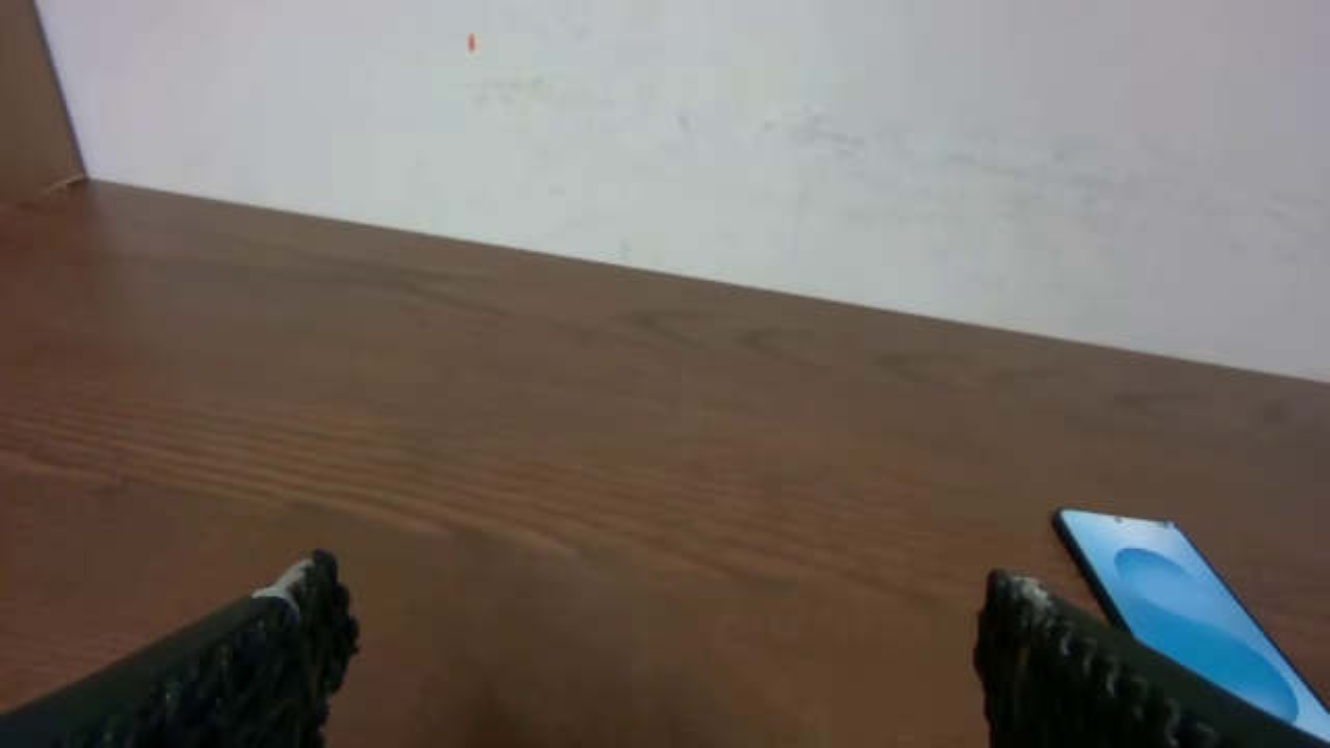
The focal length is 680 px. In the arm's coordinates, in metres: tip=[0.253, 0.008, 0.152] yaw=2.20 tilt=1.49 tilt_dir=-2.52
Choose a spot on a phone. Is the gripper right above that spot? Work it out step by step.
Phone: at (1166, 599)
Spot straight below the gripper: below the picture
Offset right in the picture ≈ 0.278 m
Offset up in the picture ≈ 0.169 m
Picture right, in the arm's axes = (cos(yaw), sin(yaw)) = (cos(2.20), sin(2.20)) = (-0.589, 0.808)
Picture up, in the arm's axes = (-sin(yaw), cos(yaw)) = (-0.808, -0.589)
Move = offset right × picture right + offset up × picture up = 0.278 × (-0.589, 0.808) + 0.169 × (-0.808, -0.589) = (-0.300, 0.125) m
Target = tip + move = (0.253, 0.008) + (-0.300, 0.125) = (-0.047, 0.133) m
Distance to move = √((-0.300)² + 0.125²) = 0.325 m
Lined up (within 0.02 m)? 0.325 ≥ 0.02, so no
